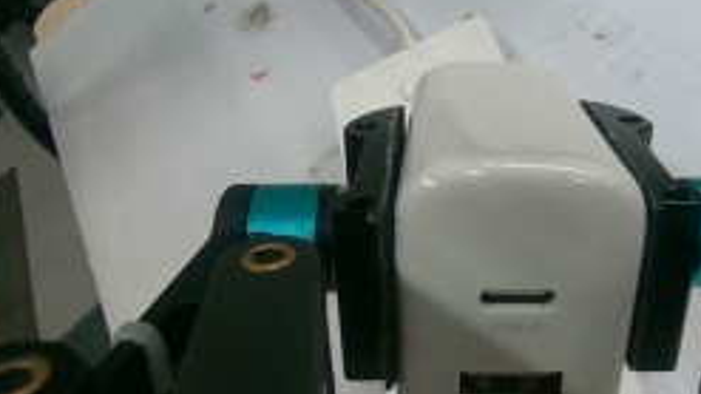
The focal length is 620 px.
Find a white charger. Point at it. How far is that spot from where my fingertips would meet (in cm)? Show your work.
Where the fingertips would meet: at (490, 225), depth: about 11.2 cm
White charger: at (520, 197), depth: about 7.7 cm
Forward = object depth - fingertip depth = 7.7 - 11.2 = -3.5 cm
Right of the fingertips: about 0.1 cm
Down from the fingertips: about -0.6 cm
Total distance = sqrt(forward^2 + right^2 + down^2) = sqrt((-3.5)^2 + 0.1^2 + (-0.6)^2) = 3.6 cm
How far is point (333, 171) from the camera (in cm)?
32.6
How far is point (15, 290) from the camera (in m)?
1.382
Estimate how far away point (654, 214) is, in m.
0.083
